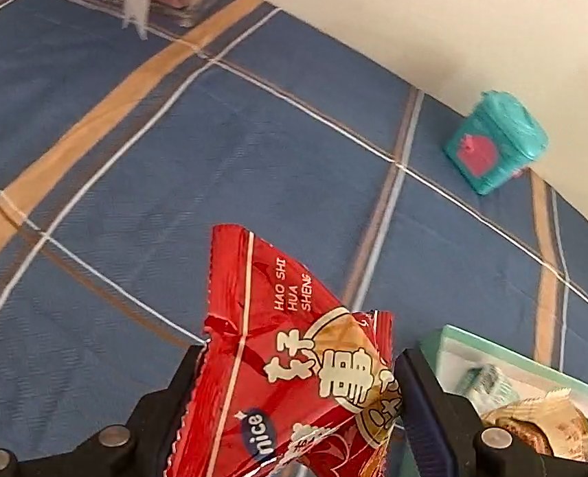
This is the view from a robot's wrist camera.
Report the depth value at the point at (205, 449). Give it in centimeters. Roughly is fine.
About 8 centimeters.
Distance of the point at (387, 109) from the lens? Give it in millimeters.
About 423 millimeters.
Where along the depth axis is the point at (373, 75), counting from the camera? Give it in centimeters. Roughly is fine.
About 45 centimeters.
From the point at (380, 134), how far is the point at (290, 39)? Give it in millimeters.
About 150 millimeters.
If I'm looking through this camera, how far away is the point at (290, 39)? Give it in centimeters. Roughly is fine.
About 43 centimeters.
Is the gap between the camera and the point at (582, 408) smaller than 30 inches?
Yes.
